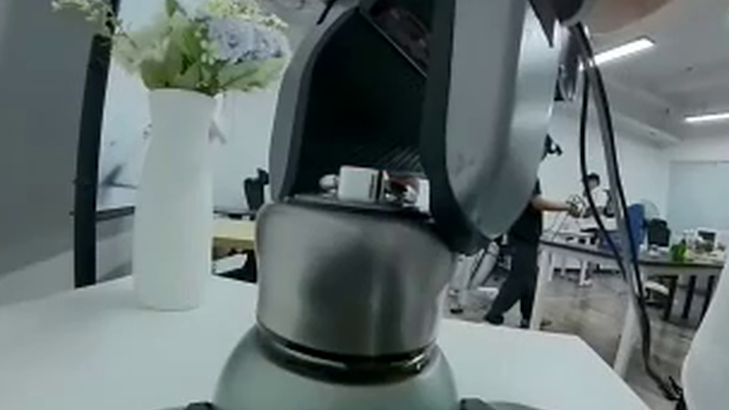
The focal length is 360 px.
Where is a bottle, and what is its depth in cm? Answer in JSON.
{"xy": [336, 399], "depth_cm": 8.6}
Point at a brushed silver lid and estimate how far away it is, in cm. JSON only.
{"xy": [351, 276], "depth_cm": 8.9}
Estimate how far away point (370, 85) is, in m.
0.153
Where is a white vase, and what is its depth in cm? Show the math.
Pixel: (171, 255)
Edges: (138, 199), (210, 200)
Size in pixels = √((210 − 138)² + (200 − 199)²) = 72 px
True size ≈ 7.9 cm
Distance from the camera = focal length × true size / size in pixels = 360 × 7.9 / 72 = 39.5 cm
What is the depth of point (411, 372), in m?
0.092
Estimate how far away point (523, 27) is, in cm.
7.5
